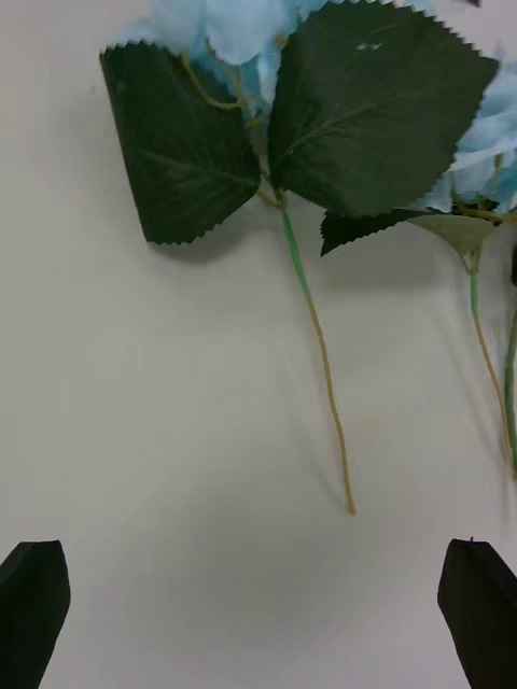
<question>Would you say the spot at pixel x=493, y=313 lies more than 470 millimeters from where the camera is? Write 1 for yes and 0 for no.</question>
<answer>0</answer>
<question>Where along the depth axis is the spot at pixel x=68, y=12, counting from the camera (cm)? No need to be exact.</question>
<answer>22 centimeters</answer>
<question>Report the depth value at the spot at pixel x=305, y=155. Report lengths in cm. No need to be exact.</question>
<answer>18 centimeters</answer>
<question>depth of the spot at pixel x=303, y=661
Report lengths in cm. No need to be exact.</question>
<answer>27 centimeters</answer>
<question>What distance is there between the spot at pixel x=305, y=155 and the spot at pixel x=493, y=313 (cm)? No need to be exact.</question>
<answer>22 centimeters</answer>
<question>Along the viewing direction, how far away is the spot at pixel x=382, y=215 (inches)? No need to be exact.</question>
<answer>8 inches</answer>
